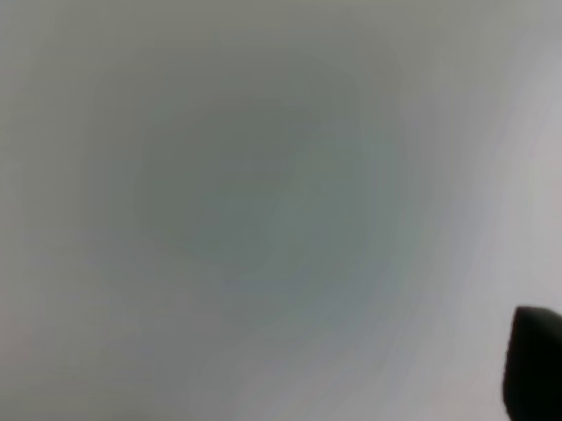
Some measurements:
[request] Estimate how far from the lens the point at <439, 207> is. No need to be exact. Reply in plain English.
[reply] The z-distance from the camera to the point at <439, 207> is 46cm.
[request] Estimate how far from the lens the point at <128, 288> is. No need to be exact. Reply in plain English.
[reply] The z-distance from the camera to the point at <128, 288> is 42cm.
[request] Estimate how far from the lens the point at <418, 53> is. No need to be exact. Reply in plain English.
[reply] The z-distance from the camera to the point at <418, 53> is 55cm.
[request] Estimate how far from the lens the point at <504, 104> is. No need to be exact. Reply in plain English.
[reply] The z-distance from the camera to the point at <504, 104> is 51cm.
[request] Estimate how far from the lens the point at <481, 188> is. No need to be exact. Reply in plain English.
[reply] The z-distance from the camera to the point at <481, 188> is 47cm.
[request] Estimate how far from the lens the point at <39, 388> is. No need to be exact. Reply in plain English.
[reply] The z-distance from the camera to the point at <39, 388> is 39cm.
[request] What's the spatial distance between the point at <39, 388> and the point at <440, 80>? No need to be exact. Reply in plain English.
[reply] As the crow flies, the point at <39, 388> to the point at <440, 80> is 38cm.
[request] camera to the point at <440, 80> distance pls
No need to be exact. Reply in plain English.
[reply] Looking through the camera, the point at <440, 80> is about 53cm away.
